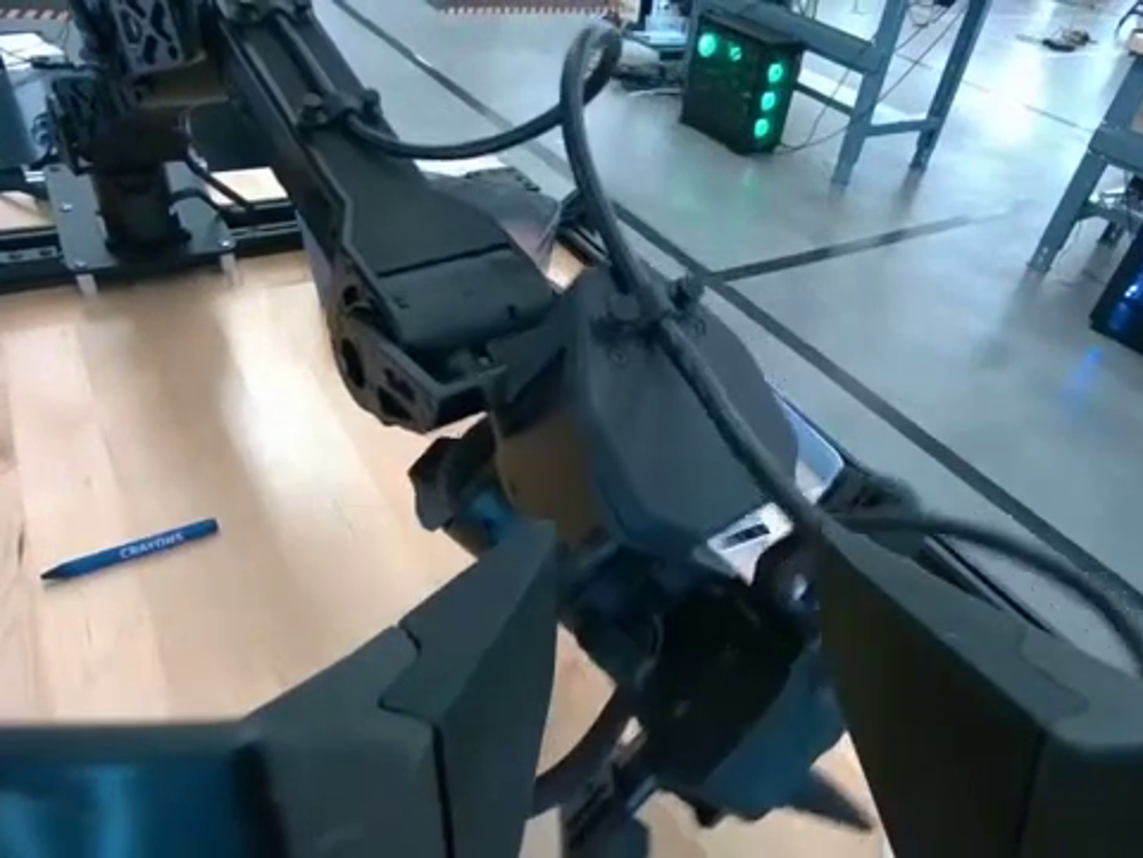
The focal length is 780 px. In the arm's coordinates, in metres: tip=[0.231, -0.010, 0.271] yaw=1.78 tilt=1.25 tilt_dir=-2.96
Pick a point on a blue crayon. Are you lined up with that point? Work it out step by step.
Blue crayon: pixel (158, 544)
Spot straight below the gripper: below the image
Gap right in the image ≈ -0.260 m
Gap up in the image ≈ 0.228 m
Image right, in the arm's axes = (cos(yaw), sin(yaw)) = (cos(1.78), sin(1.78)) = (-0.208, 0.978)
Image up, in the arm's axes = (-sin(yaw), cos(yaw)) = (-0.978, -0.208)
Move = gap right * image right + gap up * image up = -0.260 * (-0.208, 0.978) + 0.228 * (-0.978, -0.208) = (-0.169, -0.302) m
Target = tip + move = (0.231, -0.010) + (-0.169, -0.302) = (0.062, -0.312) m
Distance to move = sqrt((-0.169)^2 + (-0.302)^2) = 0.346 m
Lined up (within 0.02 m)? 0.346 >= 0.02, so no
